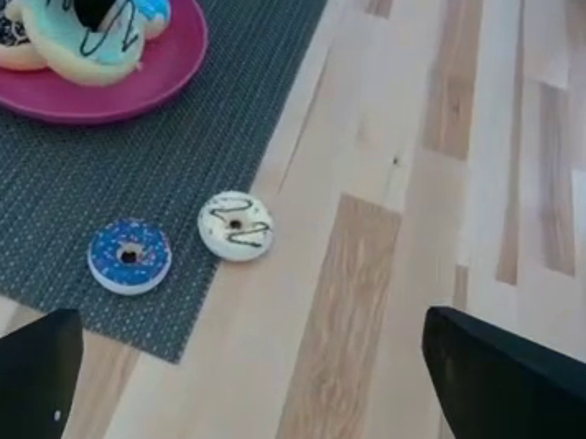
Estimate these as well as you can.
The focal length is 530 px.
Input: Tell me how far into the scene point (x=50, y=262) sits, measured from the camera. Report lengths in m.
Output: Around 0.307 m.
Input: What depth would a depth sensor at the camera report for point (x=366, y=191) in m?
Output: Around 0.407 m.
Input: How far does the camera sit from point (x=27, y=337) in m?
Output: Around 0.082 m.
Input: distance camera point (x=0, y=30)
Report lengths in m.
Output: Around 0.355 m.
